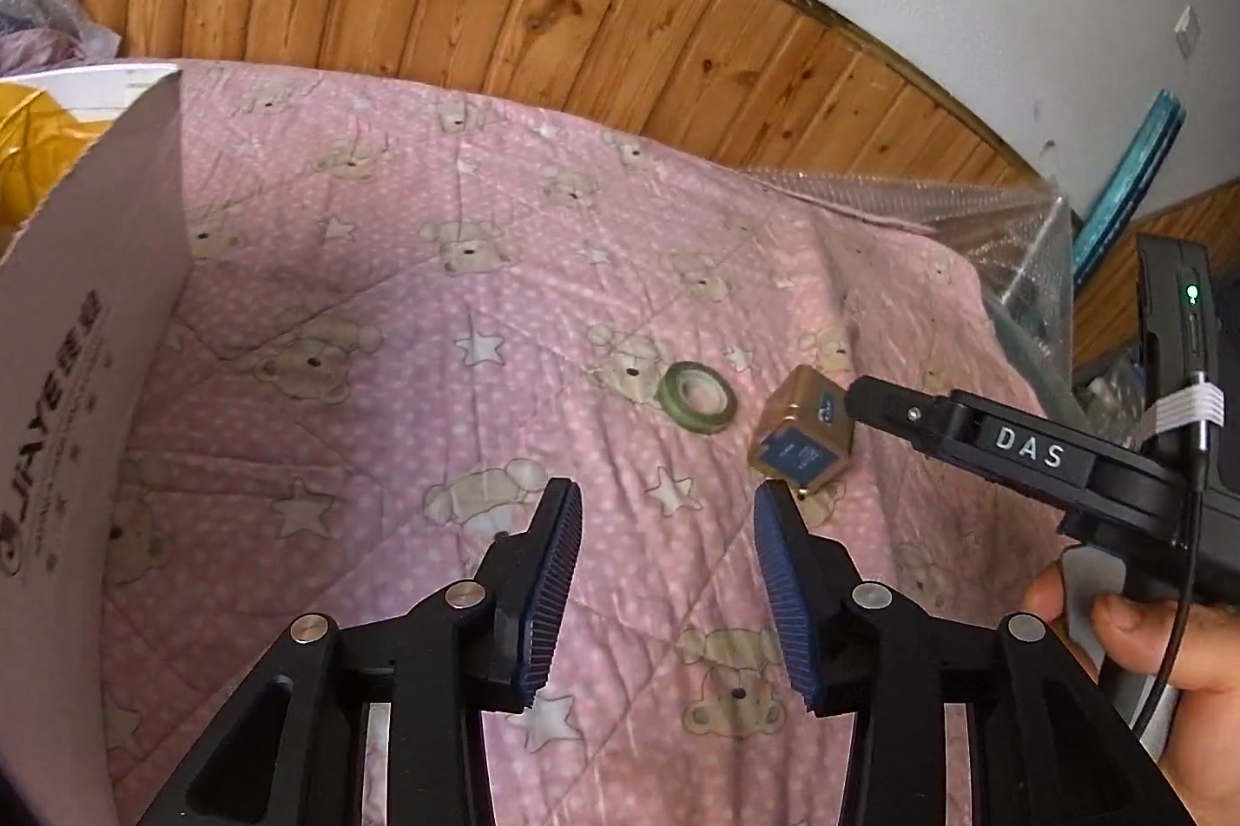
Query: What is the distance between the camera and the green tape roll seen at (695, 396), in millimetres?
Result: 315 millimetres.
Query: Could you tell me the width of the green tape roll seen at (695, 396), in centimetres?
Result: 4.7 centimetres or so.
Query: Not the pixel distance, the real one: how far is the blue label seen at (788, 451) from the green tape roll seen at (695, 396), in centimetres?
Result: Estimated: 6.3 centimetres.
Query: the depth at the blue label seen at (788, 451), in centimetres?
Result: I'd estimate 29.2 centimetres.
